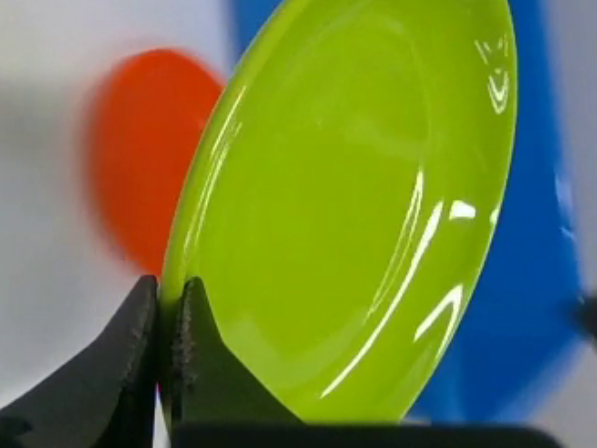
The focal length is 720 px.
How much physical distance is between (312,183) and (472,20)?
2.59 inches

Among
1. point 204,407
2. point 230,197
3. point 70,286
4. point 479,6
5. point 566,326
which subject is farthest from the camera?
point 566,326

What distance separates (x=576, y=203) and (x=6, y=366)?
620 millimetres

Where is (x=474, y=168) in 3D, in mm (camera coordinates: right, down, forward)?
(54, -17, 231)

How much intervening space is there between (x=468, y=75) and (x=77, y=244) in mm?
252

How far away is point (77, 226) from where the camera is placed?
392mm

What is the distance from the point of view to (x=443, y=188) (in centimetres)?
22.7

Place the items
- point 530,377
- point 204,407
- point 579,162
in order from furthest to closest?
point 579,162 → point 530,377 → point 204,407

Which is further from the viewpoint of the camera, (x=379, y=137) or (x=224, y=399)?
(x=379, y=137)

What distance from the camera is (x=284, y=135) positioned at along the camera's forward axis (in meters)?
0.177

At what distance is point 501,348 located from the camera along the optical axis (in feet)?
2.242

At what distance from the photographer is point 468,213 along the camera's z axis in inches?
9.26

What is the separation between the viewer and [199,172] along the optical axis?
0.140 meters

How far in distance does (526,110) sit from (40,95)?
51.1 centimetres

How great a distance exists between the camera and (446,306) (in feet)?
0.779

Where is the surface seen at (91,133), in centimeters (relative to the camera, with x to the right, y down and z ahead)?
(-12.1, -5.3, 40.7)

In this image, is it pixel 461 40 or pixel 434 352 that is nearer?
pixel 461 40

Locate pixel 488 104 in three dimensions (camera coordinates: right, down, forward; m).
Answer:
(0.056, -0.036, 0.224)

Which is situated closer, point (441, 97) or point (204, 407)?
point (204, 407)

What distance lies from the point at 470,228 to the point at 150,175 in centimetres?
25.3

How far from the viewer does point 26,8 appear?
374 millimetres

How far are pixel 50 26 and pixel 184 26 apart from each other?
0.123 metres

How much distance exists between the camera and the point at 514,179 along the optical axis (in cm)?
74.6
